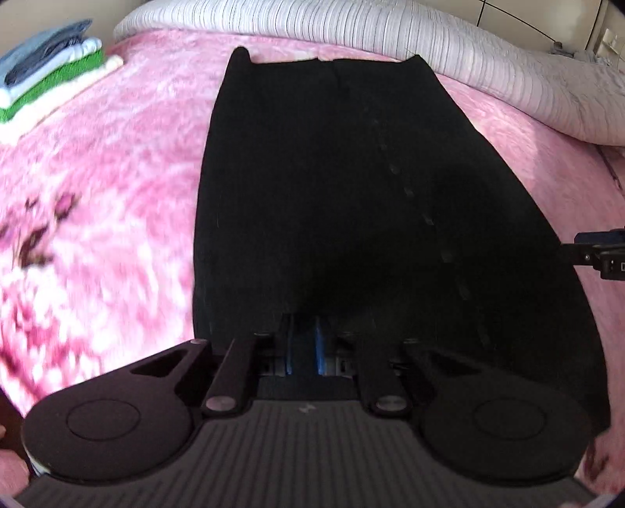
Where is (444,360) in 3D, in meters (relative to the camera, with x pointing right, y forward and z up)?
(0.044, 0.079, -0.035)

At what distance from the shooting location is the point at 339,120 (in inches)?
13.18

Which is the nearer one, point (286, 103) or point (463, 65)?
point (286, 103)

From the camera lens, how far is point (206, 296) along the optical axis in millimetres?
195

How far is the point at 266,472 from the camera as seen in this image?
0.130 feet

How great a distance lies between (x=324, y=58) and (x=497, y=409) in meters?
0.616

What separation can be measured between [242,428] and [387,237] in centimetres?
20.5

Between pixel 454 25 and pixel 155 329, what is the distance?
3.208 feet

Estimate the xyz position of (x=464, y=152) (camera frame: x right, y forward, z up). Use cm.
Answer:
(20.7, 32.6, 12.5)

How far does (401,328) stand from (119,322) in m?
0.206

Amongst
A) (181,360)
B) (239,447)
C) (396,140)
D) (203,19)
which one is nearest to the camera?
(239,447)

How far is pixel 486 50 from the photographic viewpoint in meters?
0.458

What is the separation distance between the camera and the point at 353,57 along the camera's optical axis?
51.3cm

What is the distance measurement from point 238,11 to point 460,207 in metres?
0.697

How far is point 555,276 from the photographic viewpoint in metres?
0.221

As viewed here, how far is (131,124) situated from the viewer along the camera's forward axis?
13.20 inches

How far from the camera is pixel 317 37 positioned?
0.540 m

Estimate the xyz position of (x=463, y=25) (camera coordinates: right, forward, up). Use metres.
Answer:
(0.495, 0.610, 0.701)

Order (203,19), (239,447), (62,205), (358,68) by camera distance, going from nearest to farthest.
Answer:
(239,447) < (62,205) < (358,68) < (203,19)

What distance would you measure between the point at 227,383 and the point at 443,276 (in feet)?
0.645

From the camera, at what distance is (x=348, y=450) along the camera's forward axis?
45 mm

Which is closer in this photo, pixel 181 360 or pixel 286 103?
pixel 181 360
